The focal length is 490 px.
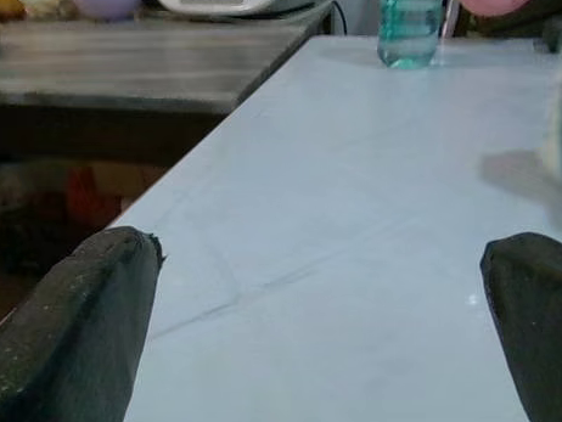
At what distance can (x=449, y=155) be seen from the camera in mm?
344

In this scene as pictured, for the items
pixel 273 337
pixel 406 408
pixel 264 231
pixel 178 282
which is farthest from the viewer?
pixel 264 231

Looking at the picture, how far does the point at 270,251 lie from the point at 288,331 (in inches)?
2.29

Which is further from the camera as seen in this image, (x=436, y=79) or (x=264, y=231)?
(x=436, y=79)

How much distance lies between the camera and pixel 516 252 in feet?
0.294

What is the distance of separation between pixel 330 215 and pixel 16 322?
0.220 m

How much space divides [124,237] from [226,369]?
10.5 cm

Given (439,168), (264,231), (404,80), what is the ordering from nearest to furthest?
(264,231)
(439,168)
(404,80)

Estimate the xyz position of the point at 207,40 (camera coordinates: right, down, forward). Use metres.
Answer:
(-0.106, -0.244, 0.712)

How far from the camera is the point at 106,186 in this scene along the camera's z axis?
45.28 inches

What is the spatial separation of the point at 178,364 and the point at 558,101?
0.820ft

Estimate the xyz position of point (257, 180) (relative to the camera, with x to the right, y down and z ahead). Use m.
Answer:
(-0.015, -0.020, 0.317)

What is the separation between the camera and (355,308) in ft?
0.678

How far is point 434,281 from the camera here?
22.2cm

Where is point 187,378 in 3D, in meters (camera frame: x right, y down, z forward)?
(-0.033, 0.059, 0.173)

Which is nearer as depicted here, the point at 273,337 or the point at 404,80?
the point at 273,337

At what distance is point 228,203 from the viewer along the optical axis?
28.9 centimetres

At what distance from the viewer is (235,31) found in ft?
2.509

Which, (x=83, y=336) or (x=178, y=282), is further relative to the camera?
(x=178, y=282)

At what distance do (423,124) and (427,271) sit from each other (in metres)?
0.203

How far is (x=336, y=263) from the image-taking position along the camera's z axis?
9.24 inches

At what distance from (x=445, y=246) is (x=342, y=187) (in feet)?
0.263

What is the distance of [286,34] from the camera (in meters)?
0.725
